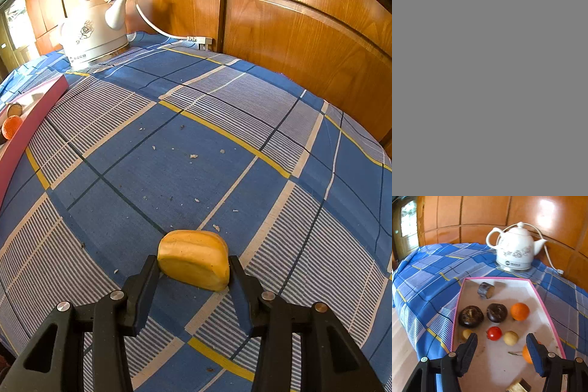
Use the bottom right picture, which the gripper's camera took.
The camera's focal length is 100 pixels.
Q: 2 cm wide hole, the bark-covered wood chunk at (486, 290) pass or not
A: No.
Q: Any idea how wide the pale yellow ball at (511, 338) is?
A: Around 2.6 cm, I'd say.
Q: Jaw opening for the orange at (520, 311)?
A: roughly 4.0 cm
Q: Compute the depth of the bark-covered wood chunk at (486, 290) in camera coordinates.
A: Around 22.4 cm.
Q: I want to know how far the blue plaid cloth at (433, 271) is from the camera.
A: 32.7 cm, roughly.
